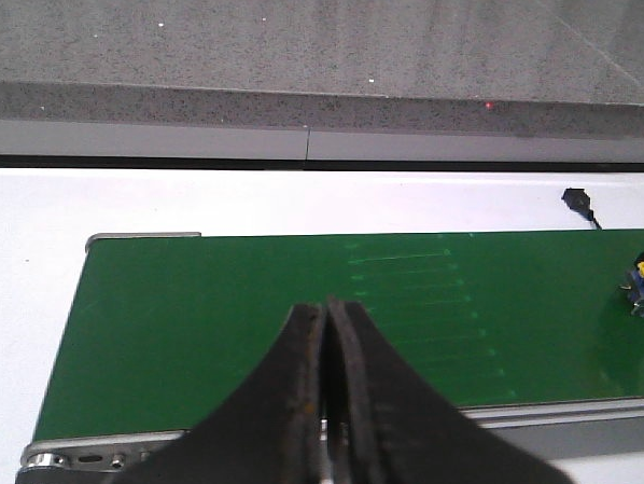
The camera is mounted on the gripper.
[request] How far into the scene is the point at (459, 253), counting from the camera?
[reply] 40.5cm
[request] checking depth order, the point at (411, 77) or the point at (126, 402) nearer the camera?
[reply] the point at (126, 402)
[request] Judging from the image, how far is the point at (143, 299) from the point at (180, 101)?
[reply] 24.2cm
